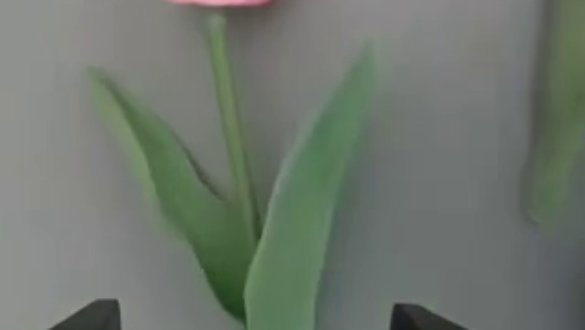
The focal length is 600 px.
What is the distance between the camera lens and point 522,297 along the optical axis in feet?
0.48

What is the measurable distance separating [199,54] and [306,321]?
0.07m

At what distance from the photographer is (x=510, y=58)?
13.7 centimetres

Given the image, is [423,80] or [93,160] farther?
[93,160]

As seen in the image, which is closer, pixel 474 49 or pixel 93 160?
pixel 474 49

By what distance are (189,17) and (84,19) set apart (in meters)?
0.03

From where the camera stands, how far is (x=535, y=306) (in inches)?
5.76

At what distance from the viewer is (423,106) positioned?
5.64 inches

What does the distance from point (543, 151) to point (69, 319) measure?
10.5 cm

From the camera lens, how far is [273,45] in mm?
148

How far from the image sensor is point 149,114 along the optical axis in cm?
16.0

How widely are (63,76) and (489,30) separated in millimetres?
108

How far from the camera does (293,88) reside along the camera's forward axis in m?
0.15

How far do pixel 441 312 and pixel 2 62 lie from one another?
13.8 cm

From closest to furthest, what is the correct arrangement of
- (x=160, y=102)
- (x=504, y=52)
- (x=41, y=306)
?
1. (x=504, y=52)
2. (x=160, y=102)
3. (x=41, y=306)

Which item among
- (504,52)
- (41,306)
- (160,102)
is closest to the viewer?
(504,52)

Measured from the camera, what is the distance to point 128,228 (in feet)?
0.55

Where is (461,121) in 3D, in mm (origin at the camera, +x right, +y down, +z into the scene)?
(37, -9, 142)

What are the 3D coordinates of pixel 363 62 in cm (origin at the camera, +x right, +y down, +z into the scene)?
(1.6, -2.3, 14.4)

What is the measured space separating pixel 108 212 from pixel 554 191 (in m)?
0.11

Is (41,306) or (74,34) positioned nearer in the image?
(74,34)

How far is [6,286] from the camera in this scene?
0.18 metres

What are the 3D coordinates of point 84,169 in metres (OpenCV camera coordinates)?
(-0.060, 0.001, 0.168)
